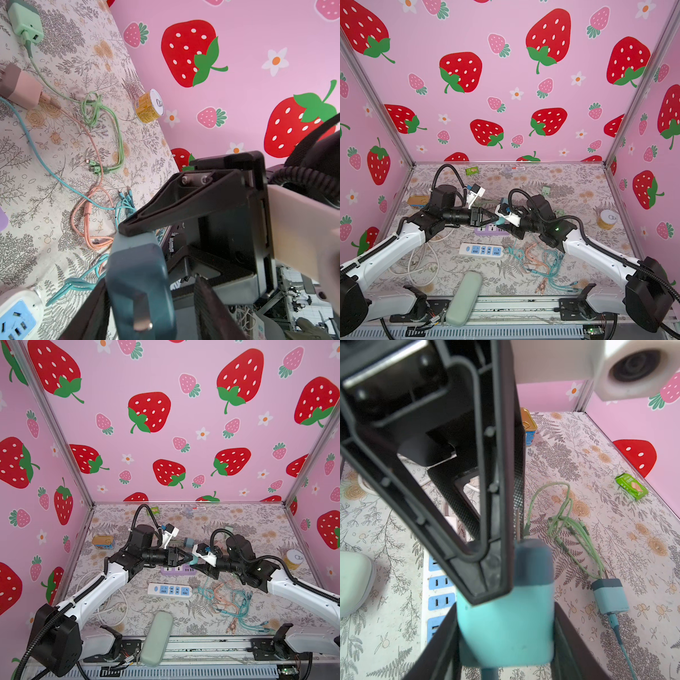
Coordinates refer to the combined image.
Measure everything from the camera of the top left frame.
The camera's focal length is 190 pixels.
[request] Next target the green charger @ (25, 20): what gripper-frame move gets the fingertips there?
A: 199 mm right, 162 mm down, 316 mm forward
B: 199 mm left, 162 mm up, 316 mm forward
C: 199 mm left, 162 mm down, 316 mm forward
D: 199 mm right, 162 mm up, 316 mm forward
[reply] B
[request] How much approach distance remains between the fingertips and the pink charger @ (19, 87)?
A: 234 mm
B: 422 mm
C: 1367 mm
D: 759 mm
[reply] A
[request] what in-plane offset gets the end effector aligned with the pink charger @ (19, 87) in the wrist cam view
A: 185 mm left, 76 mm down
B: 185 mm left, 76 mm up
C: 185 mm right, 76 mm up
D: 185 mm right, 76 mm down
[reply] B
